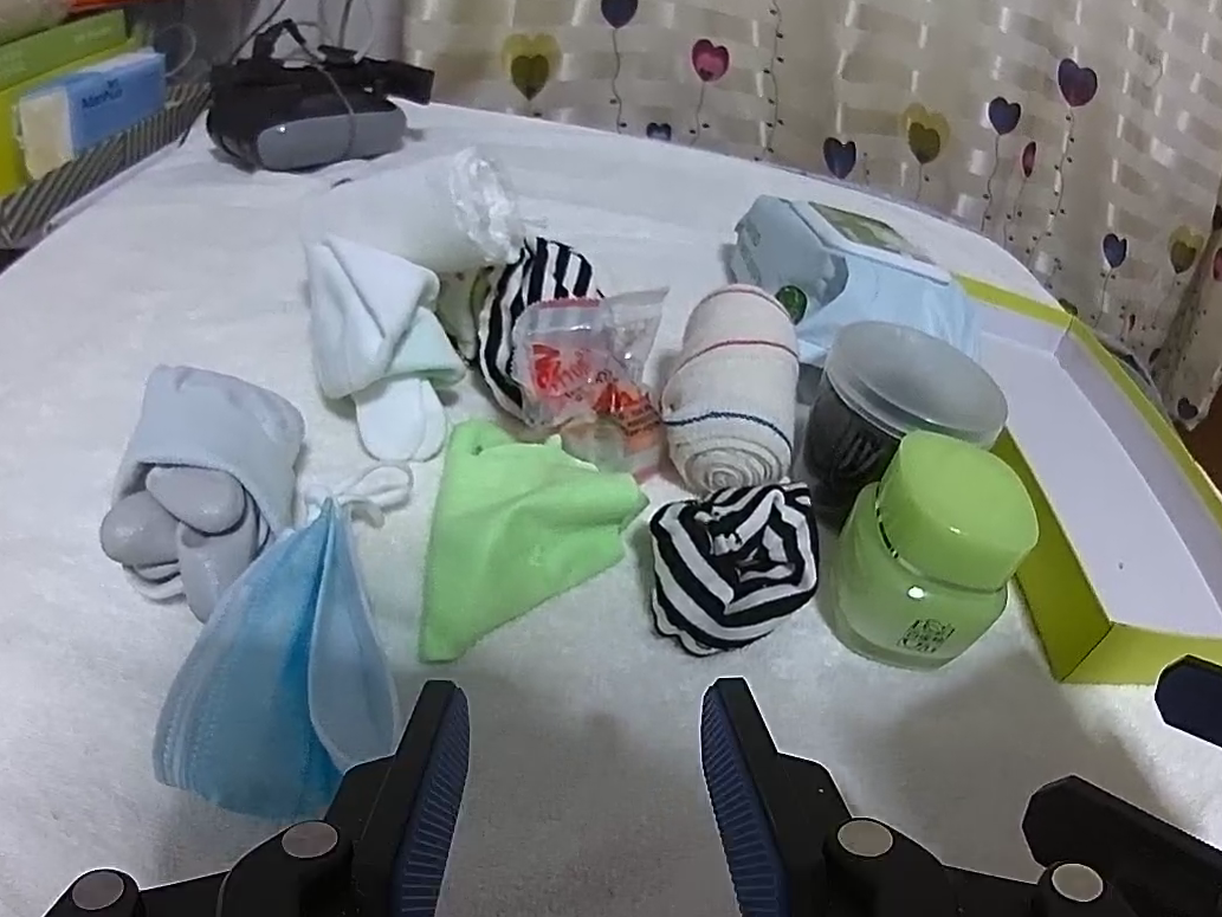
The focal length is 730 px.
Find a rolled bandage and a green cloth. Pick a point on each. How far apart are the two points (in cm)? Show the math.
Rolled bandage: pixel (730, 392), depth ≈ 23.6 cm
Green cloth: pixel (517, 536), depth ≈ 20.6 cm
Difference in the image plane ≈ 8.2 cm
Depth difference = 23.6 - 20.6 = 3.0 cm
Total distance = √(difference in the image plane² + depth difference²) = √(8.2² + 3.0²) = 8.7 cm
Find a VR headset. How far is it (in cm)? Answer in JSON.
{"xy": [304, 115], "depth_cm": 42.2}
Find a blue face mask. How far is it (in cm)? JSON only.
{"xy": [279, 666], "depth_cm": 14.9}
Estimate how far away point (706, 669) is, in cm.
20.4
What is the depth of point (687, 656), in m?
0.21
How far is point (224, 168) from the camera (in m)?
0.44
